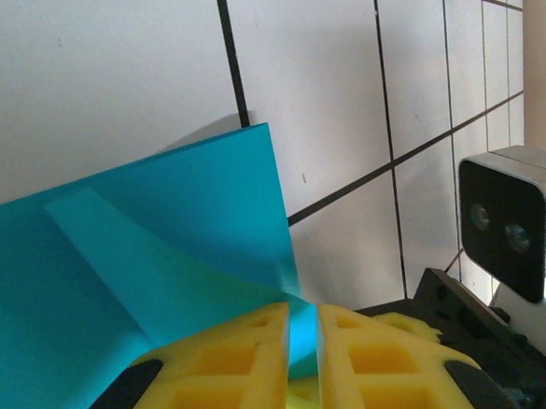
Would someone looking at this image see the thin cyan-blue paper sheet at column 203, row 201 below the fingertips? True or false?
False
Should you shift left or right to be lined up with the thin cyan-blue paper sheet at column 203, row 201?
Left
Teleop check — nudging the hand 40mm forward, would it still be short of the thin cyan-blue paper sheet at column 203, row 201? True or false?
False
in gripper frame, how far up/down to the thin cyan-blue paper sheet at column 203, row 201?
Up by 22mm
